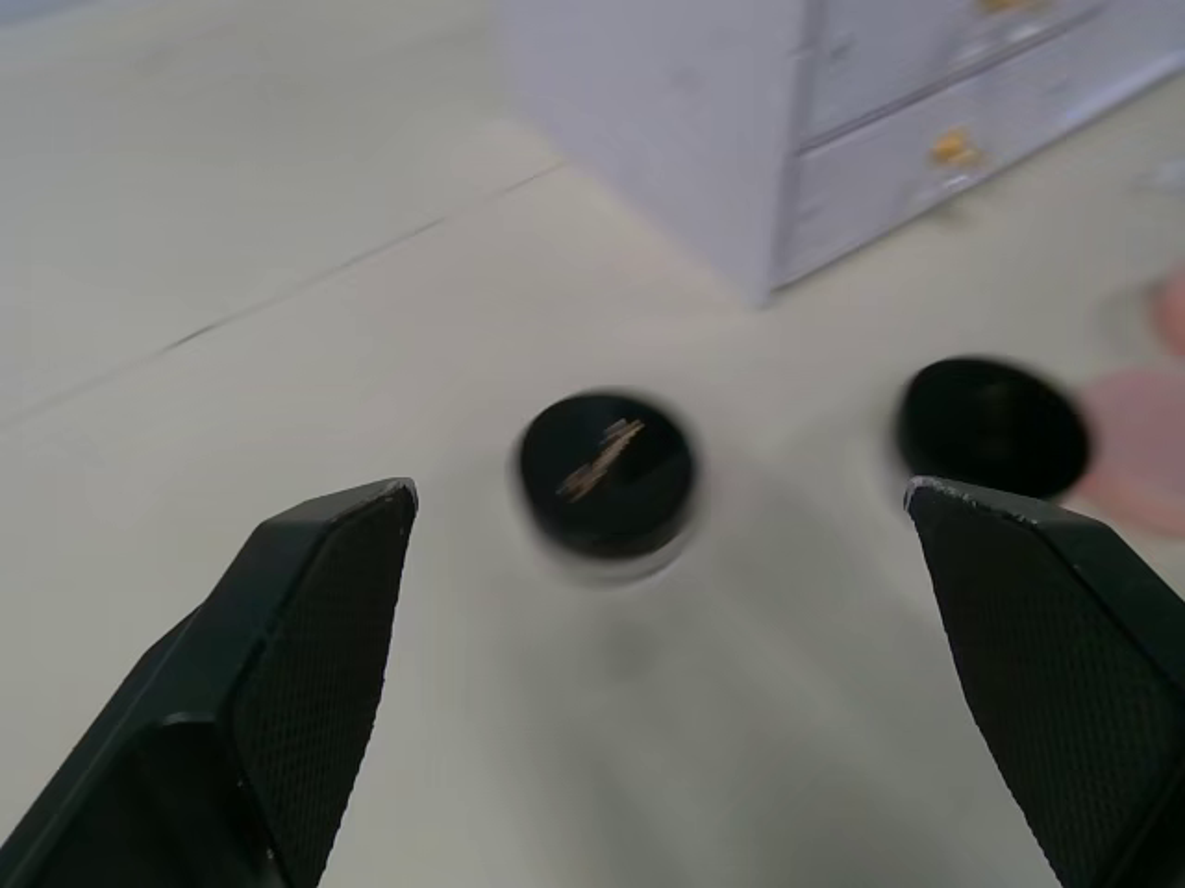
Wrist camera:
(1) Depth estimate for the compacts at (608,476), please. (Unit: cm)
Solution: Around 20.1cm.
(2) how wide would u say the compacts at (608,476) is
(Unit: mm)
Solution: Around 49mm, I'd say.
